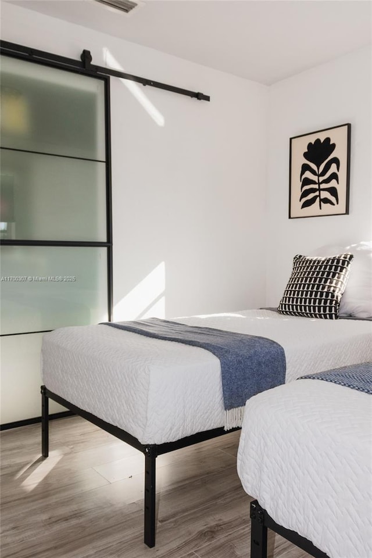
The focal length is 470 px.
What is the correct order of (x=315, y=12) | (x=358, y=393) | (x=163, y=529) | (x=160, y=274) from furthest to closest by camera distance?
1. (x=160, y=274)
2. (x=315, y=12)
3. (x=163, y=529)
4. (x=358, y=393)

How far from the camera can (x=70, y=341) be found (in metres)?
2.36

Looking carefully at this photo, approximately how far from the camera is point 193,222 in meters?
3.87

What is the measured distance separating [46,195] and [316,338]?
1912 millimetres

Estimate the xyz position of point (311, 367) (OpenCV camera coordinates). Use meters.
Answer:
(0.62, 0.43, 2.33)

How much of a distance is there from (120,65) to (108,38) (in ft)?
0.62

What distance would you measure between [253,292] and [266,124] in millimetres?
1545

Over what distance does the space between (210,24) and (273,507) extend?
2.97 m

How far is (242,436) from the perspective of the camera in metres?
1.40

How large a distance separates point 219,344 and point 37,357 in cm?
152

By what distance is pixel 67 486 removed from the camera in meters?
2.21

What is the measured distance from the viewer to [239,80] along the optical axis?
4094 millimetres

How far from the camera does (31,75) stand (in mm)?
2992

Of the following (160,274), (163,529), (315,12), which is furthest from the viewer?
(160,274)

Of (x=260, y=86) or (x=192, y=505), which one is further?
(x=260, y=86)

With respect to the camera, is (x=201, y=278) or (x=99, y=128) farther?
(x=201, y=278)

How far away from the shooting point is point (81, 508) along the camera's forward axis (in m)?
2.01

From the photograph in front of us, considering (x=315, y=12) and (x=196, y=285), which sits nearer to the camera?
(x=315, y=12)

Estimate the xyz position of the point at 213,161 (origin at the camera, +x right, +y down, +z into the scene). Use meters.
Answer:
(0.23, -0.98, 3.96)

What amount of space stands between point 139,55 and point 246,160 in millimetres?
1276

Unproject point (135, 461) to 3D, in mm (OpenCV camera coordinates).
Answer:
(-267, 961, 2484)

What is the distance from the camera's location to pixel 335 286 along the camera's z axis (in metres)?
3.01

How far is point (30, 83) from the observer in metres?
2.99
